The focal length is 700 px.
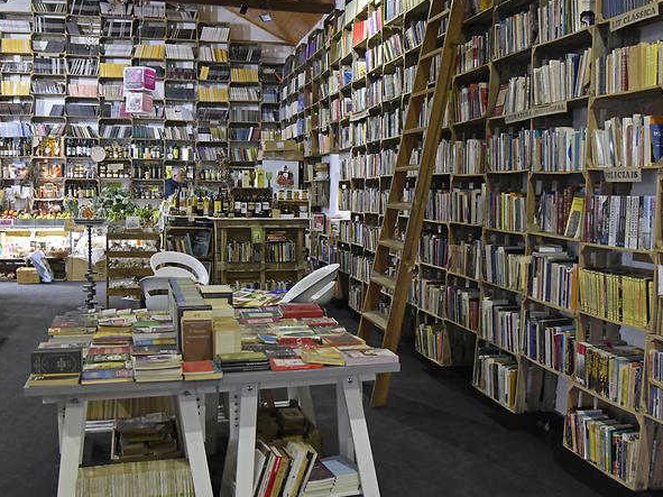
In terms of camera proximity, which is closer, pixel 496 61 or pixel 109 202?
pixel 496 61

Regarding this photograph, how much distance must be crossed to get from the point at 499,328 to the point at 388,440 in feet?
3.84

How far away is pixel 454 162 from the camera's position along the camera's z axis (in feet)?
18.6

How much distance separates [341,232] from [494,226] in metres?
4.00

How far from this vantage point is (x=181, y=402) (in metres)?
2.89

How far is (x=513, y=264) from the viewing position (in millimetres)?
4716

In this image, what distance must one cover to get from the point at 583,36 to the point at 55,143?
1102 cm

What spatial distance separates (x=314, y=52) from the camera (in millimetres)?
10818

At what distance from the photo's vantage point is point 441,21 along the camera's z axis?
5.64m

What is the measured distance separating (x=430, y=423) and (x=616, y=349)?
1339mm

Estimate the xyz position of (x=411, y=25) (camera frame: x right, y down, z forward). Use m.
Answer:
(0.77, -2.17, 6.72)

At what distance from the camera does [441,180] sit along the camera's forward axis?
6150 mm

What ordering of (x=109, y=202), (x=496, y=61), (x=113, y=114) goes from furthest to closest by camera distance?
(x=113, y=114)
(x=109, y=202)
(x=496, y=61)

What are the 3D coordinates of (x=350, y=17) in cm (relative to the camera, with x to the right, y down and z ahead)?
(24, -291, 874)

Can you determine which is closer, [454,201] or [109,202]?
[454,201]

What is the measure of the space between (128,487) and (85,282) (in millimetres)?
9020

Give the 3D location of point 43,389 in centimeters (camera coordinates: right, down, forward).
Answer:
(-109, 53, 266)

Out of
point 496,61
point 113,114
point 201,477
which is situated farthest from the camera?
point 113,114

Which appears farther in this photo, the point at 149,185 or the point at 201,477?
the point at 149,185

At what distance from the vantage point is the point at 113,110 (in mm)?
13184

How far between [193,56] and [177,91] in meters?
0.74

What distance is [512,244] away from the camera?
5.17 m

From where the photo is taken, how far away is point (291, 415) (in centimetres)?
367
